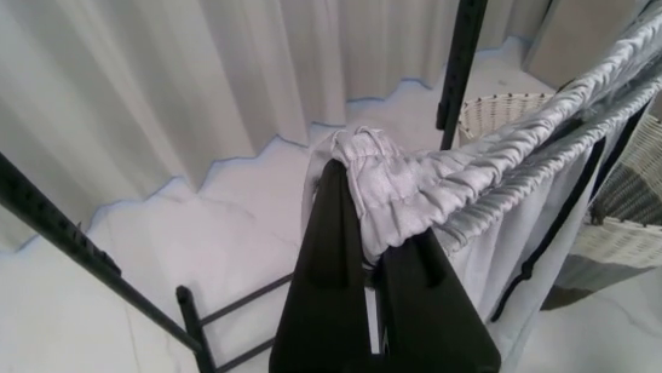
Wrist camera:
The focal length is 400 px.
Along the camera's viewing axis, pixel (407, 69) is 158 centimeters out.
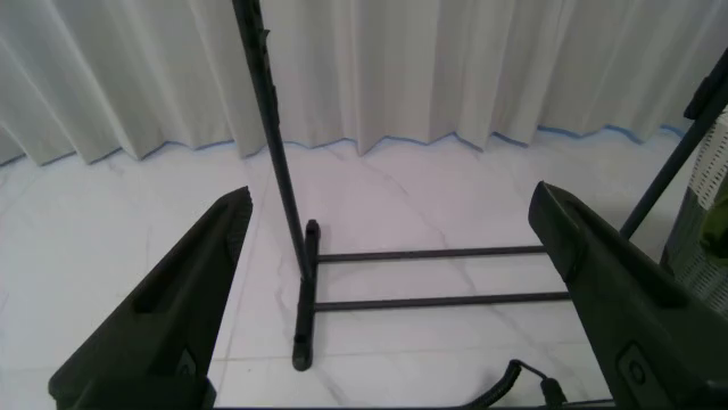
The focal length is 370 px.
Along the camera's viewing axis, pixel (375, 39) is 110 centimeters out.
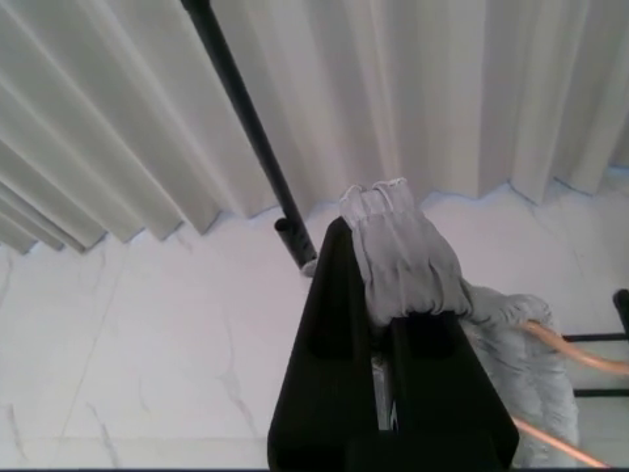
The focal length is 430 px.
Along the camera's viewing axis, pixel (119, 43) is 106 centimeters out.
